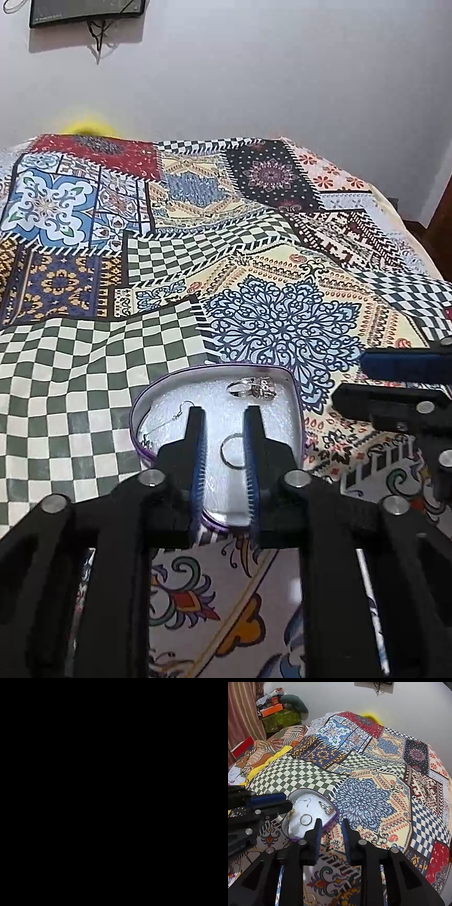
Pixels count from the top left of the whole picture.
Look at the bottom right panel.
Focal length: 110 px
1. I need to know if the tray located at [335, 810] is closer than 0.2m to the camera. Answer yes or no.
yes
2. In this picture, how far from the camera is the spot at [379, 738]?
about 0.458m
